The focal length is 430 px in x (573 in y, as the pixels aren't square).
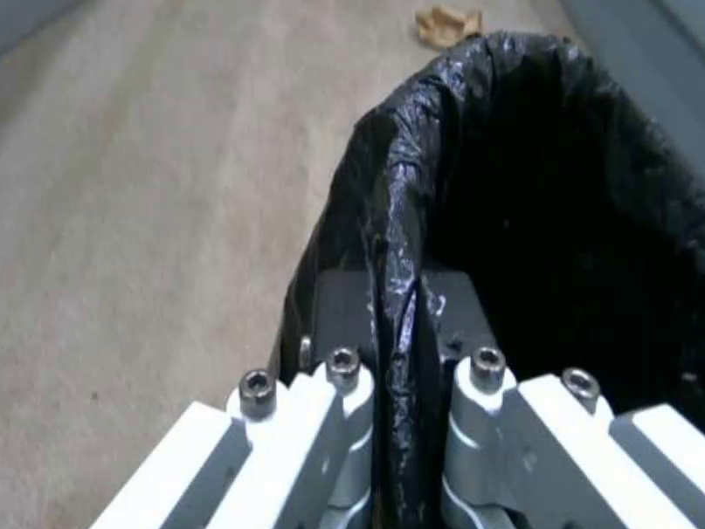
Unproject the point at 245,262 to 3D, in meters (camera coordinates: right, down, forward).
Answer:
(-0.144, -0.002, 0.575)

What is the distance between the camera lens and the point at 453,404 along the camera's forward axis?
0.088 meters

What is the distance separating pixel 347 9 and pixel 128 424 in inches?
34.95

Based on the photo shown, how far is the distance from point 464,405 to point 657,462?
0.033 metres

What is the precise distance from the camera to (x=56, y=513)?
1.236ft

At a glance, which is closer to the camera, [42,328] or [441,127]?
[441,127]

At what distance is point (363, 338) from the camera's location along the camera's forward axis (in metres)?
0.097

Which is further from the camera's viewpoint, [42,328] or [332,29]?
[332,29]

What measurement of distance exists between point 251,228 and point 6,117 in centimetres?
38.9

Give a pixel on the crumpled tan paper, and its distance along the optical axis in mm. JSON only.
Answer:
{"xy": [450, 23], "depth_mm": 1009}

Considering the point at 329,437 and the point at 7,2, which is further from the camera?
the point at 7,2

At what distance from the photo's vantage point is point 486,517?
0.304ft

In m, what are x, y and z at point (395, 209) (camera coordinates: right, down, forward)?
(0.013, -0.012, 0.124)

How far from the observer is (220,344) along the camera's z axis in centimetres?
50.2

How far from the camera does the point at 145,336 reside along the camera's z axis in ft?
1.598

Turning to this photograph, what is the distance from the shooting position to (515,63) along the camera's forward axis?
6.83 inches

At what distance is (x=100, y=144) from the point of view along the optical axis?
63.3cm

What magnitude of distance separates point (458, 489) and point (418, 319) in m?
0.032

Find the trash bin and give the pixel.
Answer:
(576, 214)
